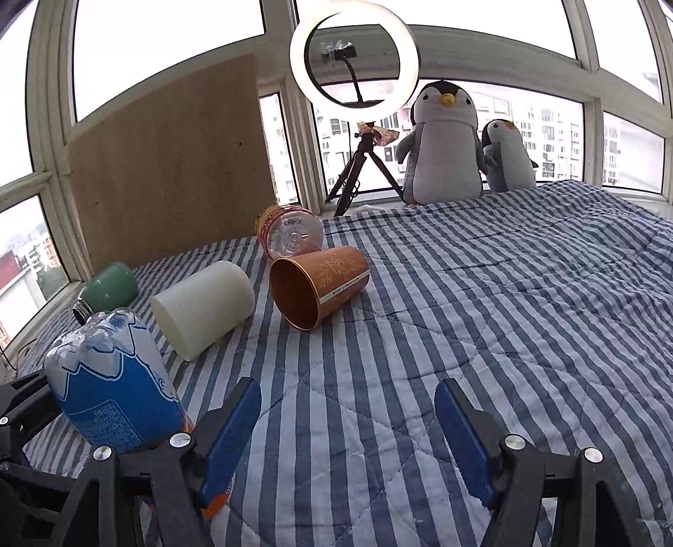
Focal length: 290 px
The spot at [136, 412] appears at a camera distance of 9.0 centimetres.
Measured from the camera, the spot at [157, 335] is 31.0 centimetres away.
The estimated distance from the spot at [548, 283] to the spot at [423, 293] is 15.2 centimetres.
Comparing how far the spot at [280, 502] and the spot at [423, 293] are from the camera, the farther is the spot at [423, 293].
In the depth comparison of the spot at [548, 283] and the spot at [425, 492], the closer one is the spot at [425, 492].
The distance between the lens and the spot at [365, 100] is 48.0 centimetres.
As the crow flies, the spot at [365, 100] to the spot at [157, 335] is 51.2 centimetres.
